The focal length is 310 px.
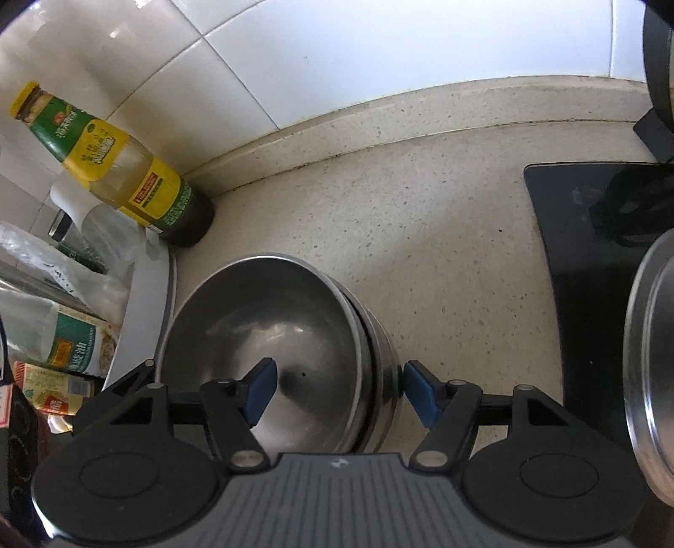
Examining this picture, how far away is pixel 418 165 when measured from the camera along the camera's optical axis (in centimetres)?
24.1

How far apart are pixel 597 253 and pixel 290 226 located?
248 mm

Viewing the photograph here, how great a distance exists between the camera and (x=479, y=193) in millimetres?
210

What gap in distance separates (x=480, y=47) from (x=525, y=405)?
0.245m

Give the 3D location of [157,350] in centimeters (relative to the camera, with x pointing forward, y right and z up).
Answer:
(27.2, -18.2, -5.8)

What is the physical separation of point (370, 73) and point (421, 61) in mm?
43

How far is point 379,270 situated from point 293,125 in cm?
16.5

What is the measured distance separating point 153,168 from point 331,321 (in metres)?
0.244

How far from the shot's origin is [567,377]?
0.141 metres

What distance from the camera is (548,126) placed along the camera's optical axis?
201mm

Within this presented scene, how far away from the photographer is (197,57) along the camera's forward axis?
0.610 feet

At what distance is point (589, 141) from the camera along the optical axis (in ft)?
0.590

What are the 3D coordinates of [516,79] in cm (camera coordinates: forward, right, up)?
(18.4, 14.5, 17.5)

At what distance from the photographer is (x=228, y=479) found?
5.1 cm

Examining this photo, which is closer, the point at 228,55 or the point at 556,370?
the point at 556,370

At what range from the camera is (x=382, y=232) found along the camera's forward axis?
233mm

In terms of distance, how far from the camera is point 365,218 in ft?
0.797

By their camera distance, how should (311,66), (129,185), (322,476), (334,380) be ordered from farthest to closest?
(129,185) > (311,66) > (334,380) > (322,476)

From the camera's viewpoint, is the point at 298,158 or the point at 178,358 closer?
the point at 178,358

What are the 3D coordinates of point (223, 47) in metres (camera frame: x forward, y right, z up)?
(0.182, -0.093, 0.195)

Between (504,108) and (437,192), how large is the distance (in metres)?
0.103

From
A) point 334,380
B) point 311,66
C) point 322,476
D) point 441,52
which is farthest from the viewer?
point 311,66

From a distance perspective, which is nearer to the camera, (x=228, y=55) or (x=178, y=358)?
(x=178, y=358)
